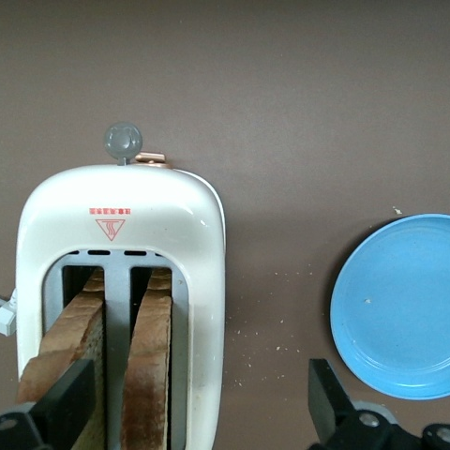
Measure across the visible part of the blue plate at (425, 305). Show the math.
True size ≈ 19.6 cm
Edge pixels: (426, 215), (426, 398)
Size in the image = 398 - 215 = 183 px
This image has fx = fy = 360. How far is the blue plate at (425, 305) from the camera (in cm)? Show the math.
Distance = focal length * true size / size in the image = 360 * 19.6 / 183 = 38.6 cm
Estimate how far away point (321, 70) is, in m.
0.361
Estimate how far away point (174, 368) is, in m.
0.227
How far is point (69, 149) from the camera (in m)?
0.361
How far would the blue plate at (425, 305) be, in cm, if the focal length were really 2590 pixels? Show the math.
Distance = focal length * true size / size in the image = 2590 * 19.6 / 183 = 277.4 cm
